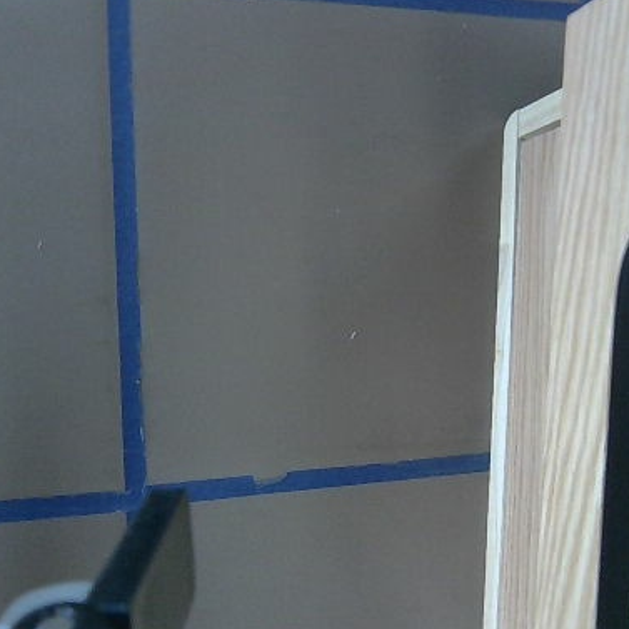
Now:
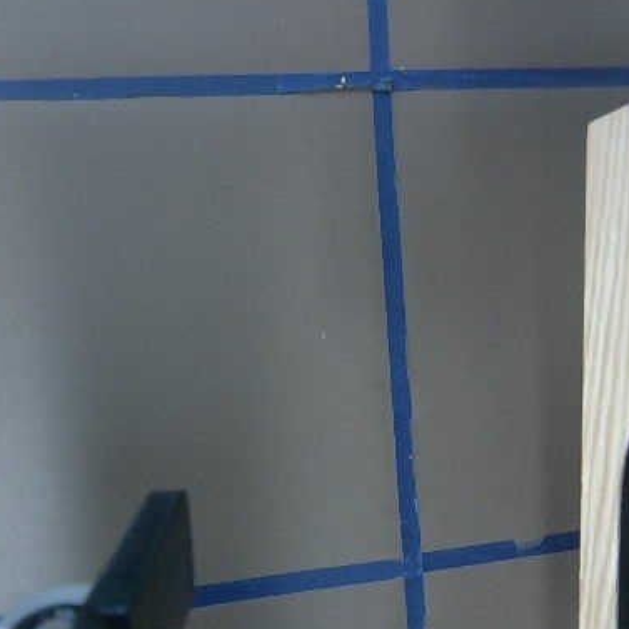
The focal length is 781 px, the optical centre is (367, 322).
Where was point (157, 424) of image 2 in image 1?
out of view
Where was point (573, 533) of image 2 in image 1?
[322, 469]
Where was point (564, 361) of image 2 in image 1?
[314, 289]
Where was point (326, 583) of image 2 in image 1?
[34, 514]
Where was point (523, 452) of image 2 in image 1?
[264, 383]
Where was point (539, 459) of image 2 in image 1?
[283, 391]
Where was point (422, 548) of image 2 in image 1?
[148, 480]
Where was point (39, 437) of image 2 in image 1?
out of view
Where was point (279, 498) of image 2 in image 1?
out of view
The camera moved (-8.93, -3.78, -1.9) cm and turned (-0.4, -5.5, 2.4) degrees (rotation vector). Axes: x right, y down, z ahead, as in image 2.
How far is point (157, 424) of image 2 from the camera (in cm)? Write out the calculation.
Same point in image 1: out of view, so can't triangulate
Estimated depth ≈ 35.7 cm
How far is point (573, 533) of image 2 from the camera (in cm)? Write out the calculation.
Same point in image 1: (322, 469)
Lens distortion: small
Without the rotation = (322, 469) rotated by (0.4, 5.5, -2.4) degrees = (403, 463)
Parallax in x = 403 - 573 = -170 px
Pixels from centre = 403 - 367 = 36 px
Depth = (focal length * move right - pixels from centre * move ahead) / parallax = (781 * (-8.93) - 36 * (-1.9)) / (-170) = (-6974.33 - (-68.4)) / (-170) = -6905.93 / (-170) = 40.6 cm
